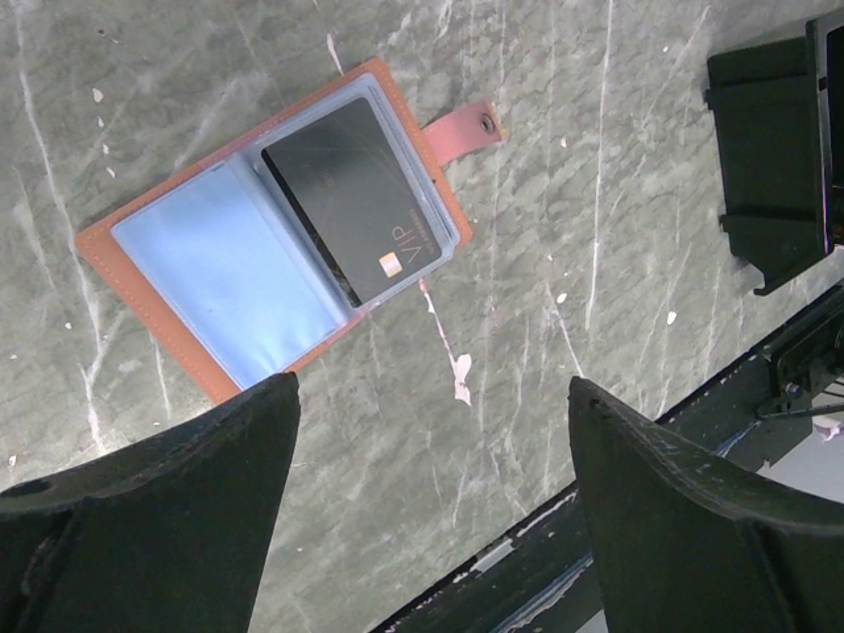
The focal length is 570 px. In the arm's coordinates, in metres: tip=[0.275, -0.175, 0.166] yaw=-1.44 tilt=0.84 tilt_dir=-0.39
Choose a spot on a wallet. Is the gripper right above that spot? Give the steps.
Wallet: at (252, 256)
Where the gripper would land: (298, 306)
Gap right in the image ≈ -0.020 m
Gap up in the image ≈ 0.025 m
Image right, in the arm's axes = (cos(yaw), sin(yaw)) = (cos(-1.44), sin(-1.44)) = (0.130, -0.991)
Image up, in the arm's axes = (-sin(yaw), cos(yaw)) = (0.991, 0.130)
Move = gap right × image right + gap up × image up = -0.020 × (0.130, -0.991) + 0.025 × (0.991, 0.130) = (0.022, 0.023) m
Target = tip + move = (0.275, -0.175) + (0.022, 0.023) = (0.297, -0.152) m
Length of the move = √(0.022² + 0.023²) = 0.032 m
Lined up (within 0.02 m)? 0.032 ≥ 0.02, so no
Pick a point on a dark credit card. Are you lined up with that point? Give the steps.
Dark credit card: at (334, 165)
Where the gripper would land: (298, 306)
Gap right in the image ≈ 0.017 m
Gap up in the image ≈ 0.065 m
Image right, in the arm's axes = (cos(yaw), sin(yaw)) = (cos(-1.44), sin(-1.44)) = (0.130, -0.991)
Image up, in the arm's axes = (-sin(yaw), cos(yaw)) = (0.991, 0.130)
Move = gap right × image right + gap up × image up = 0.017 × (0.130, -0.991) + 0.065 × (0.991, 0.130) = (0.067, -0.008) m
Target = tip + move = (0.275, -0.175) + (0.067, -0.008) = (0.342, -0.183) m
Length of the move = √(0.067² + (-0.008)²) = 0.067 m
Lined up (within 0.02 m)? 0.067 ≥ 0.02, so no
